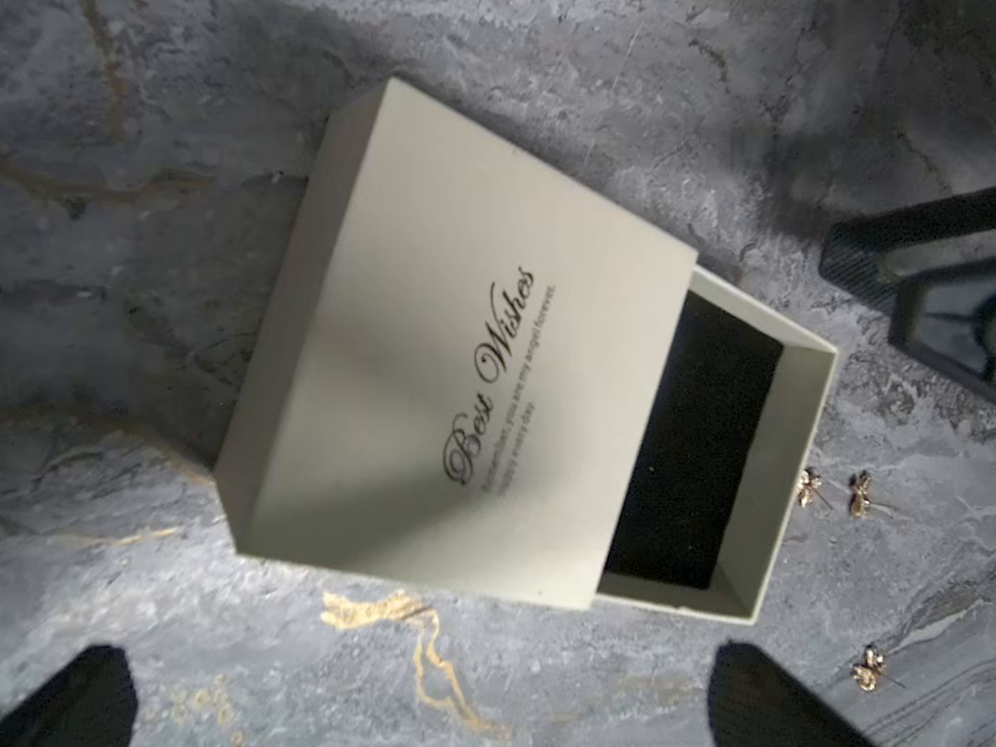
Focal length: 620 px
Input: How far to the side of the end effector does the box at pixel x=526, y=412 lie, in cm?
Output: 2.0 cm to the right.
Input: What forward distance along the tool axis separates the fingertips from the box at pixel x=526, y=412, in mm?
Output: 40 mm.
